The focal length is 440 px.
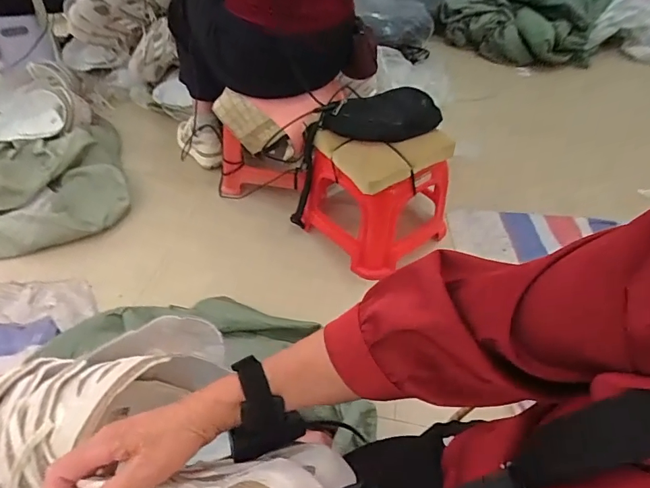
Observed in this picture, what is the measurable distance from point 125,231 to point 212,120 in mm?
410

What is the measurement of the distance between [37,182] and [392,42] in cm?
136.6

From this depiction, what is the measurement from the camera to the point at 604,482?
22.5 centimetres

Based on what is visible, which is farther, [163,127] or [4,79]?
[4,79]

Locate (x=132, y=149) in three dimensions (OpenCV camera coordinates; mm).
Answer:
(-646, -315, 1473)

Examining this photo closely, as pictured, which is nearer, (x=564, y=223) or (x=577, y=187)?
(x=564, y=223)

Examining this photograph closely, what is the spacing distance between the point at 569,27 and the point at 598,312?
194.0 cm

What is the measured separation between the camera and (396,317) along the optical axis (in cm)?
34.5

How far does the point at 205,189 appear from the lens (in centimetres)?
130.3

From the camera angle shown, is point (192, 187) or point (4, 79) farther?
point (4, 79)

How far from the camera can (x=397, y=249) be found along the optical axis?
1.075 metres

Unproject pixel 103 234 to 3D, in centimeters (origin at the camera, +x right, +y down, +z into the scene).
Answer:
(-59.2, -2.4, 117.4)

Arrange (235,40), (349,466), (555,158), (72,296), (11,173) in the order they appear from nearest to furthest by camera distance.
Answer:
1. (349,466)
2. (72,296)
3. (235,40)
4. (11,173)
5. (555,158)

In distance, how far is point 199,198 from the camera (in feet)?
4.164

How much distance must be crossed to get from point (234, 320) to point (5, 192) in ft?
2.874

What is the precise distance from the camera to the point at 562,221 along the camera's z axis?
1274 mm

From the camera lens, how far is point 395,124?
0.968 metres

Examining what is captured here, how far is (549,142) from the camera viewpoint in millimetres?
1395

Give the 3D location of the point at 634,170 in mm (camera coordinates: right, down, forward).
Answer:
(1029, -246, 1462)

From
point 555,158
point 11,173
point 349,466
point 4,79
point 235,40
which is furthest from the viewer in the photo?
point 4,79

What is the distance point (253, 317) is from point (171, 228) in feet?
1.604

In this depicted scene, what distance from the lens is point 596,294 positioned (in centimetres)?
25.8

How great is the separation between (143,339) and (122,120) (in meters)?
1.322
